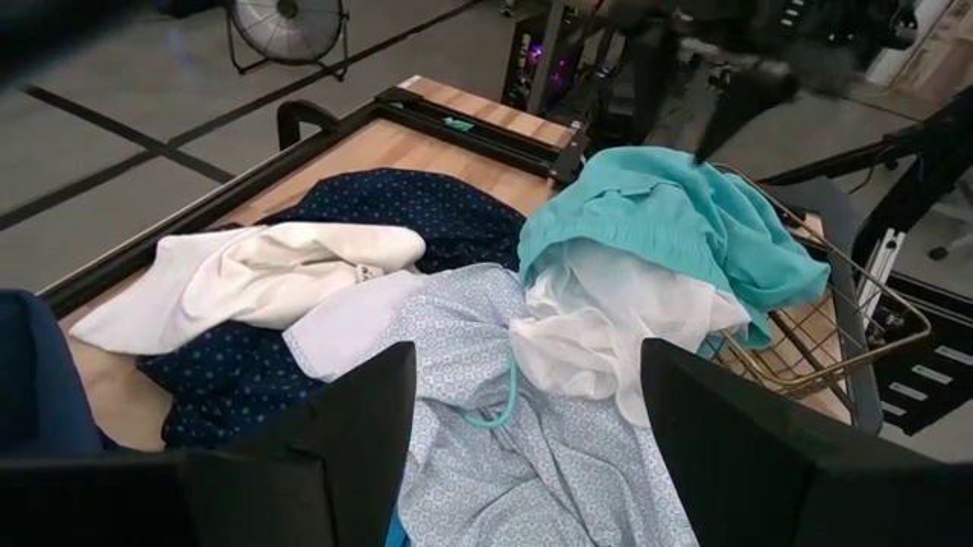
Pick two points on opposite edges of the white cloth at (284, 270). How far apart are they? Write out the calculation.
Actual size ≈ 30.7 cm
Opposite edges: (96, 309), (422, 242)
Size in pixels = √((422 − 96)² + (309 − 242)²) = 333 px
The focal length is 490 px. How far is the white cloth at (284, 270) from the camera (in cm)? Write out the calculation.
Depth = focal length × actual size / size in pixels = 490 × 30.7 / 333 = 45.2 cm
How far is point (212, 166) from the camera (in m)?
2.081
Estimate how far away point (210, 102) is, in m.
2.462
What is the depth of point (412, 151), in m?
0.757
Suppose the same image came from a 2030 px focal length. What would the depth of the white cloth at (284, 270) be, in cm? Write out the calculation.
Depth = focal length × actual size / size in pixels = 2030 × 30.7 / 333 = 187.2 cm
